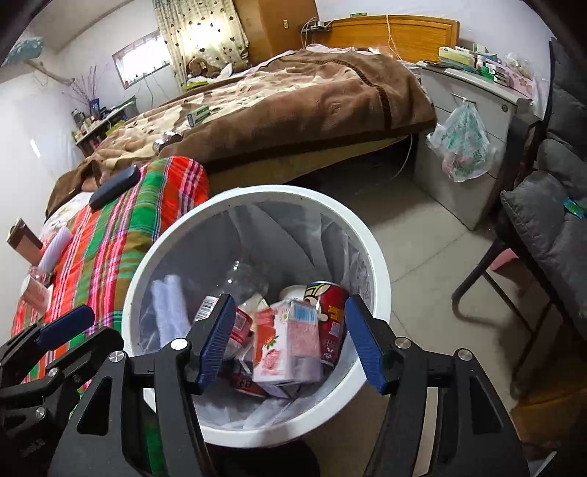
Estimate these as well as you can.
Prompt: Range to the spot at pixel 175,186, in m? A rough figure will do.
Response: Maybe 0.41 m.

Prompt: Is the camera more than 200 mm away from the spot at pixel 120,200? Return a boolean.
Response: True

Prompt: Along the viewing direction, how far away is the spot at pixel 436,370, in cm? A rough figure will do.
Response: It's roughly 6 cm from the lens.

